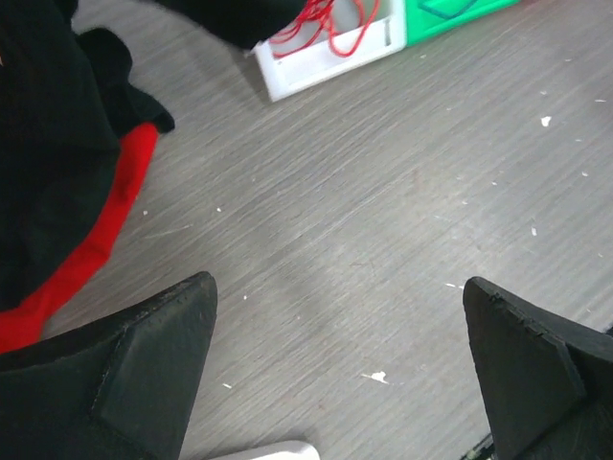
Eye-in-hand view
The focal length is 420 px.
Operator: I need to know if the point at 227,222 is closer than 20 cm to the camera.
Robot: nope
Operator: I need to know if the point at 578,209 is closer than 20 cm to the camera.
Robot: nope
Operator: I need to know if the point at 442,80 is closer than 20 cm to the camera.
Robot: nope
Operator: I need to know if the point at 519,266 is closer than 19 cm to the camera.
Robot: nope
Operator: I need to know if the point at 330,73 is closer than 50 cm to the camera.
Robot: yep
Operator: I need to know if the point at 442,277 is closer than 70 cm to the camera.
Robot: yep
